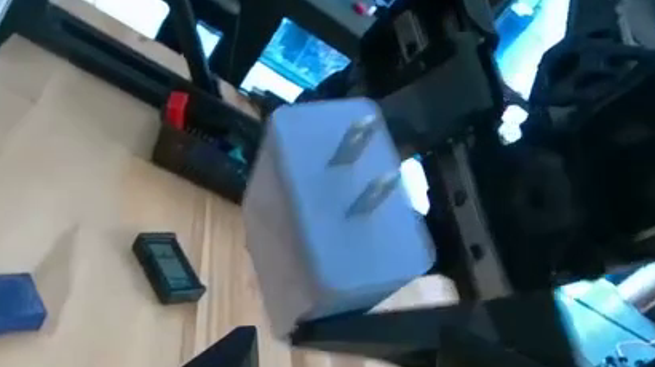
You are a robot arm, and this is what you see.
For the fingers to line up with the charger seen at (339, 208), the hand should shift 0.4 cm to the left.
Ignoring sideways offset, the charger seen at (339, 208) is ahead of the fingertips along the gripper's pointing direction by 1.8 cm.
In the wrist camera image, the vertical offset of the charger seen at (339, 208) from the gripper's pointing line is 2.4 cm up.
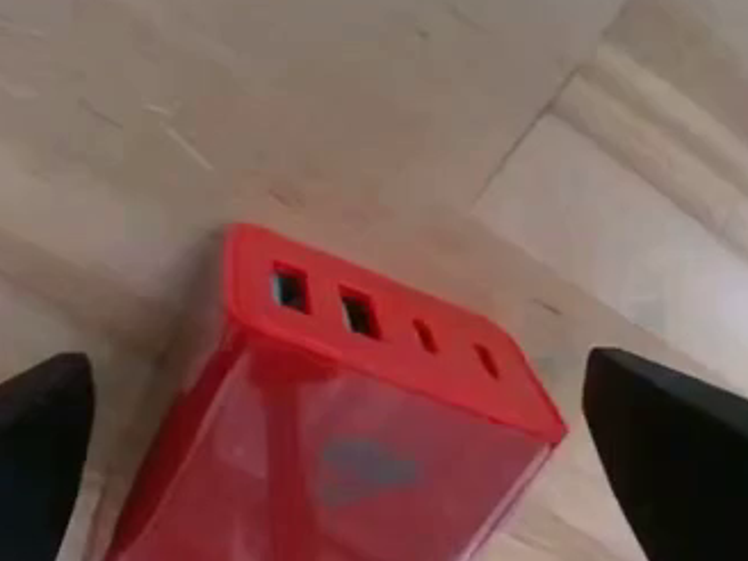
For the fingers to line up with the red block, the hand should shift 0.5 cm to the left.
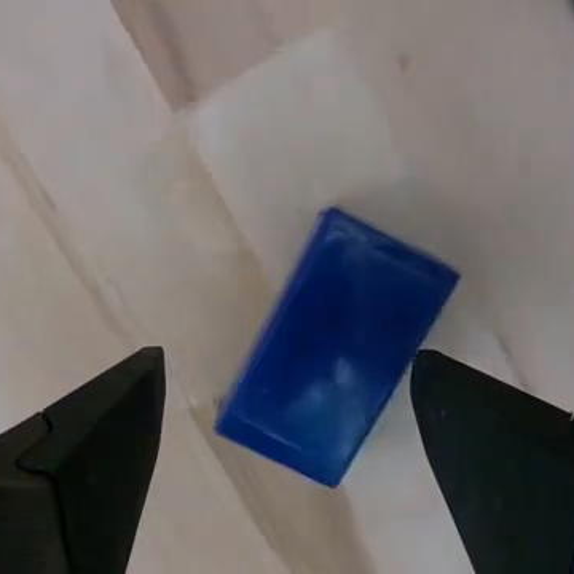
For the fingers to line up with the blue rectangular block, the hand should shift 1.3 cm to the right.
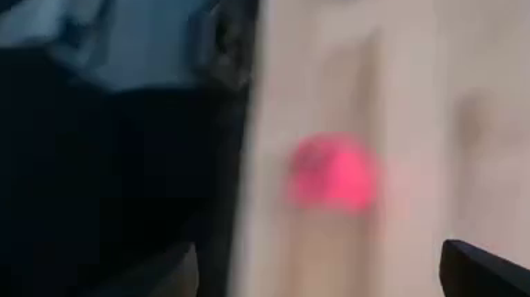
For the fingers to line up with the pink block seen at (332, 176), the hand should shift 1.3 cm to the right.
